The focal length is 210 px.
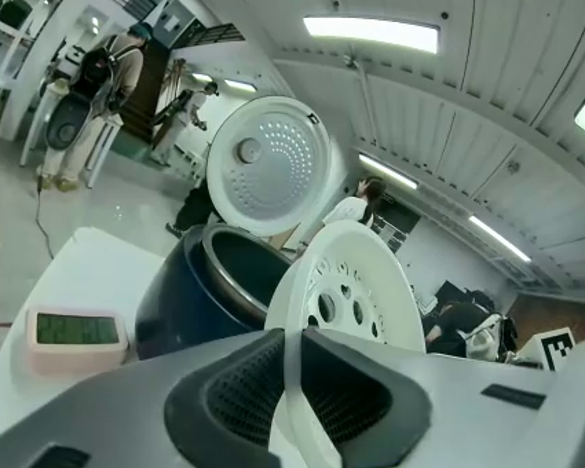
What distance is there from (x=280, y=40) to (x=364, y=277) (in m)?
3.548

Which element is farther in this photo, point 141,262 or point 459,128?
point 459,128

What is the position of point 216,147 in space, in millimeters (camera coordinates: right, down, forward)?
(-116, -131, 293)

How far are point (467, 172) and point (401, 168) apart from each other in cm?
119.4

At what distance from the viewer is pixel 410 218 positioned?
4456mm

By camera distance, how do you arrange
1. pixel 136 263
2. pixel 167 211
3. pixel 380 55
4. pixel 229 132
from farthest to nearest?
pixel 167 211, pixel 380 55, pixel 136 263, pixel 229 132

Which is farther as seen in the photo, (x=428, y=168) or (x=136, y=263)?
(x=428, y=168)

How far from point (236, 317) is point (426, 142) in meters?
3.503

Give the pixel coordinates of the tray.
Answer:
(354,288)

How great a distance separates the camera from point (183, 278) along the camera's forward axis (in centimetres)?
19.4

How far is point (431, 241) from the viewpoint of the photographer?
441.0 cm

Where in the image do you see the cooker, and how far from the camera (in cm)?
(194,291), 18.5 cm

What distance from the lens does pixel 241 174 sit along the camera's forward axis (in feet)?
1.150

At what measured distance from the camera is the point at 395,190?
4.446 metres

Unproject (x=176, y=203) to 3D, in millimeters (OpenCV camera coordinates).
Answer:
(-1743, -460, 2888)

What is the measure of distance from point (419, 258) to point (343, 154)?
117.67 inches

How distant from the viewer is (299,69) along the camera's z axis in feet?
9.068

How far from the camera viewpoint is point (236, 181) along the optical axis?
0.349 meters

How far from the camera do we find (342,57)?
2059 millimetres
